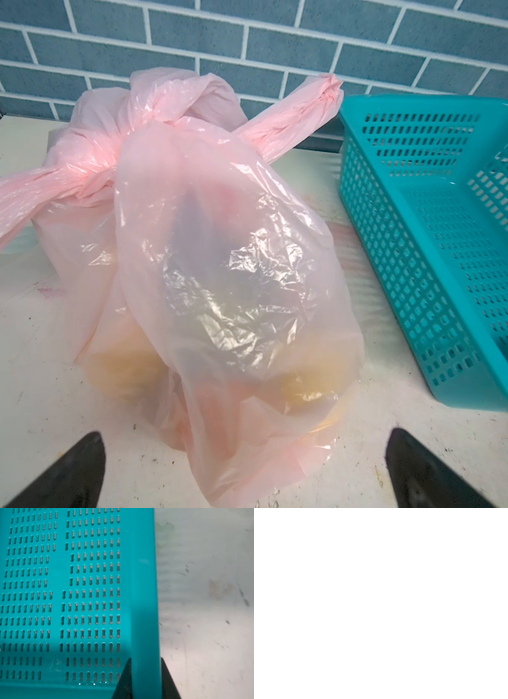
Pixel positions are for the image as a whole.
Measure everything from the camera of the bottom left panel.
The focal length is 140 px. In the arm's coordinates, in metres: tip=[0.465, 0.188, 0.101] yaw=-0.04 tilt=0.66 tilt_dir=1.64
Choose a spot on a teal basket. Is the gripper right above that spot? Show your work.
Teal basket: at (144, 538)
Where the gripper would land: (141, 664)
Gap right in the picture ≈ 0.004 m
Gap up in the picture ≈ 0.066 m
Picture right, in the arm's axes = (cos(yaw), sin(yaw)) = (cos(-0.04), sin(-0.04)) = (0.999, -0.040)
Picture up, in the arm's axes = (-sin(yaw), cos(yaw)) = (0.040, 0.999)
Move = gap right · picture right + gap up · picture up = 0.004 · (0.999, -0.040) + 0.066 · (0.040, 0.999) = (0.007, 0.066) m
New position = tip + move = (0.465, 0.188) + (0.007, 0.066) = (0.472, 0.254) m
Length of the move = √(0.007² + 0.066²) = 0.066 m
Lined up (within 0.02 m)? 0.066 ≥ 0.02, so no
